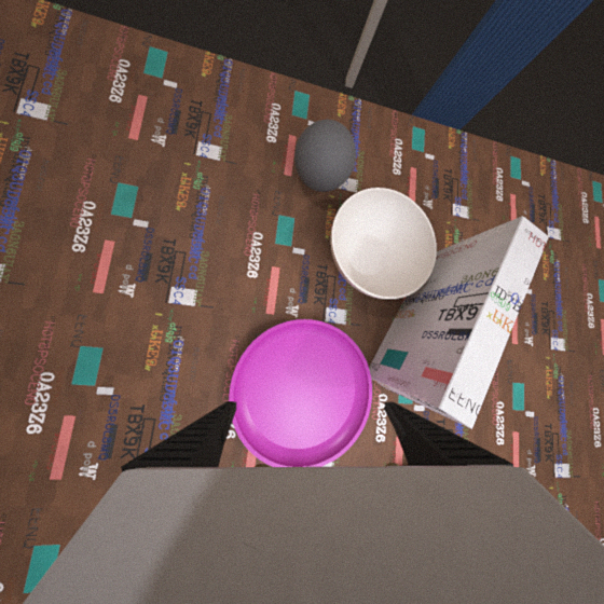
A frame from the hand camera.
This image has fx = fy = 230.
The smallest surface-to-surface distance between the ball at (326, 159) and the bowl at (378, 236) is 2 centimetres.
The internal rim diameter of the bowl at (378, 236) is 12 centimetres.
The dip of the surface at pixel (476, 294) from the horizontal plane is 90°.
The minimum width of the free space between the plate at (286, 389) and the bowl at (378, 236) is 5 centimetres.
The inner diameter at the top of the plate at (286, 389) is 14 centimetres.
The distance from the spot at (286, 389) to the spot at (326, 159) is 24 centimetres.
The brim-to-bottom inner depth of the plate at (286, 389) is 1 centimetre.
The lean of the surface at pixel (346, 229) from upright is 49°.
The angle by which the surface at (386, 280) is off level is 40°.
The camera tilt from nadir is 13°.
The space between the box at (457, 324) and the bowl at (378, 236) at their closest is 1 centimetre.
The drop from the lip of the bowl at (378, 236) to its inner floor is 4 centimetres.
